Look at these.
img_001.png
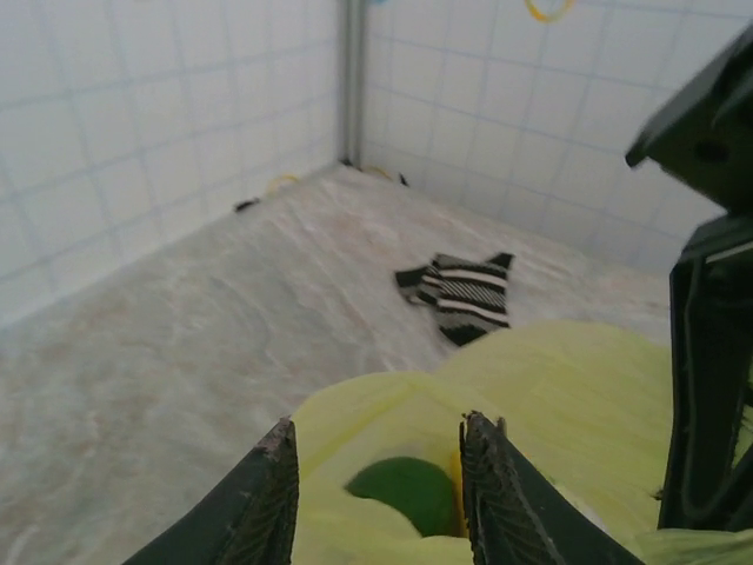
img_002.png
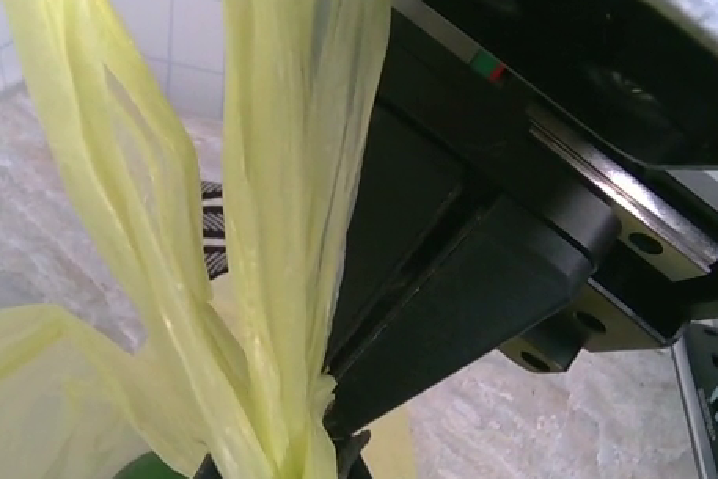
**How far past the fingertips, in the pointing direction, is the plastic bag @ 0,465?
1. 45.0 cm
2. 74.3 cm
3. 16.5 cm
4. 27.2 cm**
3

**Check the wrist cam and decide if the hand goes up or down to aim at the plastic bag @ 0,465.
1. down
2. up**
1

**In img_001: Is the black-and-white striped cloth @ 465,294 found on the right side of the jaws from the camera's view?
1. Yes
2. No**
1

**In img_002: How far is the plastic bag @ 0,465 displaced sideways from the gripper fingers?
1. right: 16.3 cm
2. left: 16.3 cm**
2

